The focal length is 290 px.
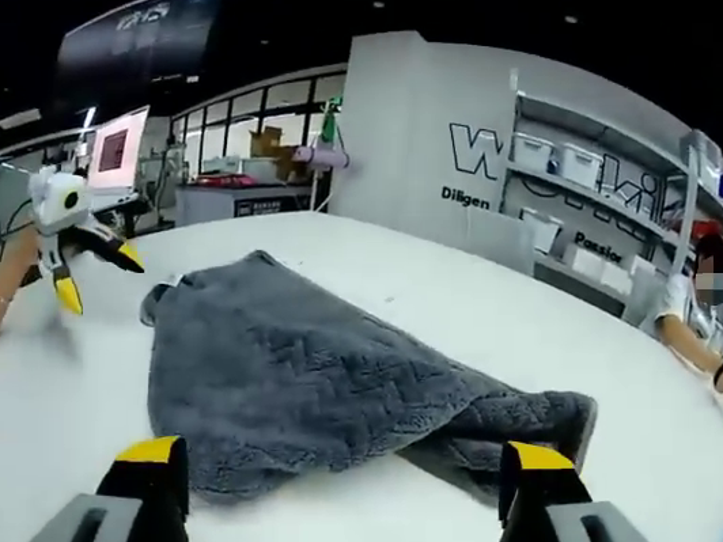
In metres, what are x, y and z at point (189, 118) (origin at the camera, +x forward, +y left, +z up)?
(4.848, 3.683, 3.527)

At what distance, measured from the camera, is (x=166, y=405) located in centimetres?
16.8

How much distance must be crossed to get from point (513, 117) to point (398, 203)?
137.4cm

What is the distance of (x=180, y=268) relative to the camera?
0.478 meters

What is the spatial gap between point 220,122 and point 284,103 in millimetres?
1740

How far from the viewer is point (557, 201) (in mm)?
1914

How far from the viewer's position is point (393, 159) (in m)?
2.634

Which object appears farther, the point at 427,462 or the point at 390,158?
the point at 390,158

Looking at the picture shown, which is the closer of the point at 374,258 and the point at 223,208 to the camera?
the point at 374,258

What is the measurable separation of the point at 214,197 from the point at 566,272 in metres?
2.802

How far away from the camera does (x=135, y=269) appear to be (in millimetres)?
289

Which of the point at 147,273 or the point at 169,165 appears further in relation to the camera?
the point at 169,165

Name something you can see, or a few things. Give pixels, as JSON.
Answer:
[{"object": "monitor", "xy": [116, 150]}]

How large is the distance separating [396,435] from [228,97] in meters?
5.928

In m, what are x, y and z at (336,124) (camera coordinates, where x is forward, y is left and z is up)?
(2.688, 0.238, 1.536)

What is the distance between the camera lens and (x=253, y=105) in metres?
4.053

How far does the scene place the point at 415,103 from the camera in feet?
7.880

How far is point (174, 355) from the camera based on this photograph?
215 mm
